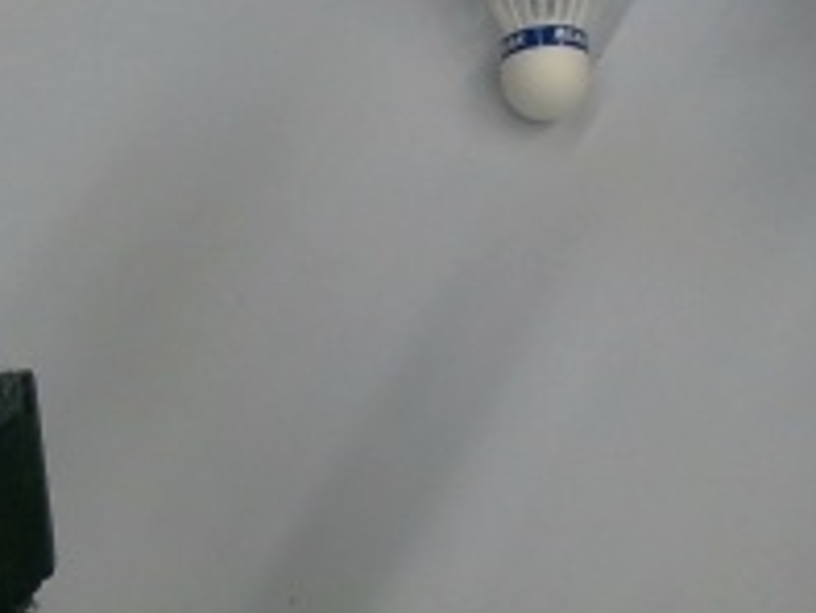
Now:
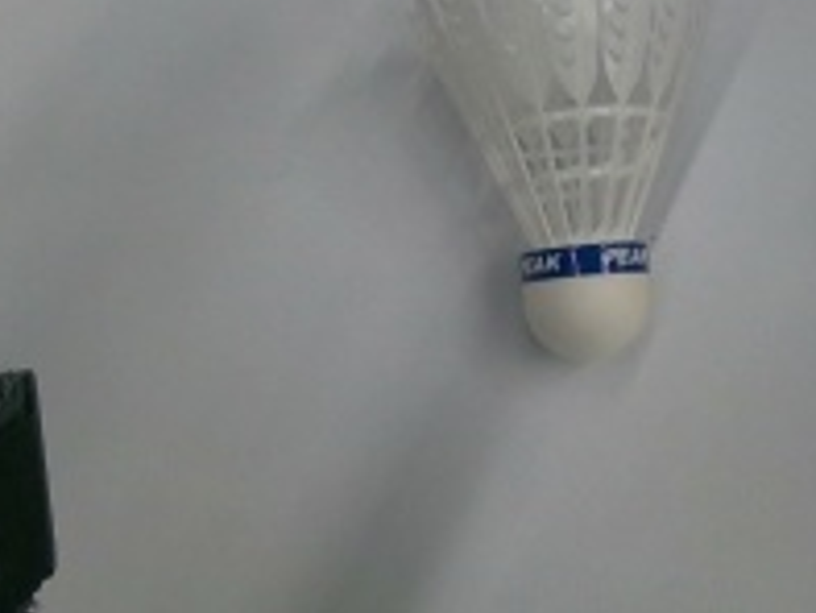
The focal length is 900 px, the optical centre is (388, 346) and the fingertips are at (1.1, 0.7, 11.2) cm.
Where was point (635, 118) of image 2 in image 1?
out of view
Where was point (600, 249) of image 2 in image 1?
[553, 28]
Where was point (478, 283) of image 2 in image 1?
[472, 77]
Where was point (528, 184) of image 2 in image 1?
out of view
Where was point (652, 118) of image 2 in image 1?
out of view
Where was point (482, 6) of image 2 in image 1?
out of view
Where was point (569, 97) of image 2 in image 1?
out of view
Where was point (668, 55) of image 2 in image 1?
out of view
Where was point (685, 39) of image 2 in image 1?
out of view
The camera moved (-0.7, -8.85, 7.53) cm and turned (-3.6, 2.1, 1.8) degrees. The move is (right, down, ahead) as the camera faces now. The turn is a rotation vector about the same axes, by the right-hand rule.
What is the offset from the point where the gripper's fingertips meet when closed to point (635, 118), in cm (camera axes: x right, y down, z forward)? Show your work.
Match in image 1: out of view, so can't triangulate
Depth by eye ≈ 17.2 cm
Right of the camera = (x − centre x) × depth ÷ focal length = (635 − 388) × 17.2 ÷ 900 = 4.7 cm
Down from the camera = (y − centre y) × depth ÷ focal length = (118 − 346) × 17.2 ÷ 900 = -4.4 cm
From the fingertips = (right, down, depth) − fingertips = (4.7, -4.4, 17.2) − (1.1, 0.7, 11.2) = (3.6, -5.1, 6.0) cm
Would the fingertips close on that exact spot? no
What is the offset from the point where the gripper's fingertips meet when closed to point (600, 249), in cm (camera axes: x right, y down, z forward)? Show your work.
Match in image 1: (553, 28)
Lens distortion: small
Corrected for the turn = (553, 28) rotated by (3.6, -2.1, -1.8) degrees = (512, -40)
Shift in y = -40 − 249 = -289 px
Pixels from centre = -40 − 346 = -386 px
Depth = (focal length × move down − pixels from centre × move ahead) ÷ shift = (900 × (-8.85) − (-386) × 7.53) ÷ (-289) = (-7965 − (-2906.58)) ÷ (-289) = -5058.42 ÷ (-289) = 17.5 cm
Right of the camera = (x − centre x) × depth ÷ focal length = (600 − 388) × 17.5 ÷ 900 = 4.1 cm
Down from the camera = (y − centre y) × depth ÷ focal length = (249 − 346) × 17.5 ÷ 900 = -1.9 cm
From the fingertips = (right, down, depth) − fingertips = (4.1, -1.9, 17.5) − (1.1, 0.7, 11.2) = (3.0, -2.6, 6.3) cm
Would the fingertips close on that exact spot? no
